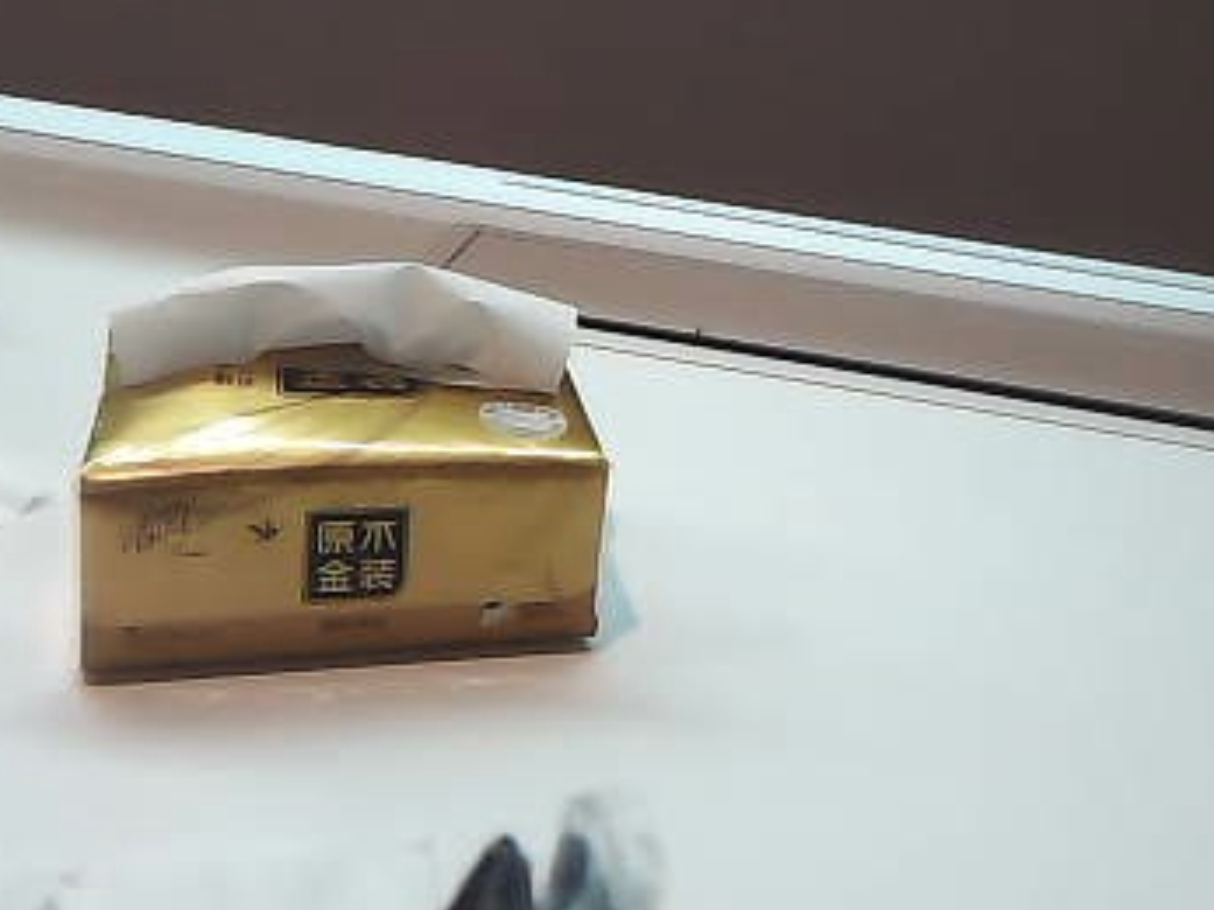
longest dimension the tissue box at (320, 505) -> 0.132 m
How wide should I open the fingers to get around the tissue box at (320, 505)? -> 0.085 m
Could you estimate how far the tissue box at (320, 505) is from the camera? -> 0.409 m
